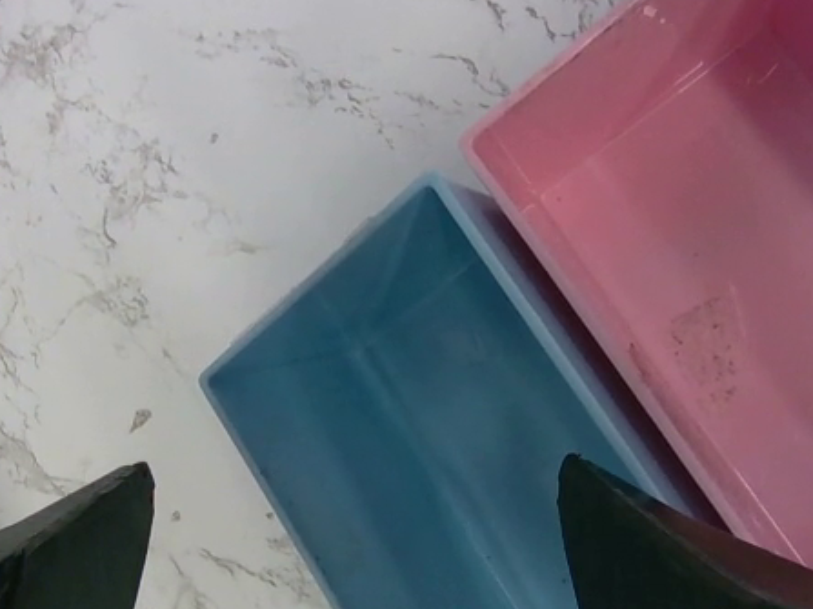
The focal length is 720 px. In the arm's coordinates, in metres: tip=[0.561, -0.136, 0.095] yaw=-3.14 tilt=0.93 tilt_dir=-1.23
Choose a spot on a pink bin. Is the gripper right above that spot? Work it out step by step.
Pink bin: pixel (712, 169)
Where the gripper would land: (441, 449)
Offset right in the image ≈ 0.070 m
Offset up in the image ≈ 0.075 m
Image right, in the arm's axes = (cos(yaw), sin(yaw)) = (cos(-3.14), sin(-3.14)) = (-1.000, -0.002)
Image up, in the arm's axes = (-sin(yaw), cos(yaw)) = (0.002, -1.000)
Move = offset right · image right + offset up · image up = 0.070 · (-1.000, -0.002) + 0.075 · (0.002, -1.000) = (-0.070, -0.075) m
New position = tip + move = (0.561, -0.136) + (-0.070, -0.075) = (0.491, -0.211) m
Length of the move = √((-0.070)² + (-0.075)²) = 0.103 m
Lined up (within 0.02 m)? 0.103 ≥ 0.02, so no
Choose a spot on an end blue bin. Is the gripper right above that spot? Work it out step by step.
End blue bin: pixel (406, 406)
Where the gripper would land: (441, 449)
Offset right in the image ≈ -0.010 m
Offset up in the image ≈ 0.013 m
Image right, in the arm's axes = (cos(yaw), sin(yaw)) = (cos(-3.14), sin(-3.14)) = (-1.000, -0.002)
Image up, in the arm's axes = (-sin(yaw), cos(yaw)) = (0.002, -1.000)
Move = offset right · image right + offset up · image up = -0.010 · (-1.000, -0.002) + 0.013 · (0.002, -1.000) = (0.010, -0.013) m
New position = tip + move = (0.561, -0.136) + (0.010, -0.013) = (0.571, -0.149) m
Length of the move = √(0.010² + (-0.013)²) = 0.016 m
Lined up (within 0.02 m)? 0.016 < 0.02, so yes
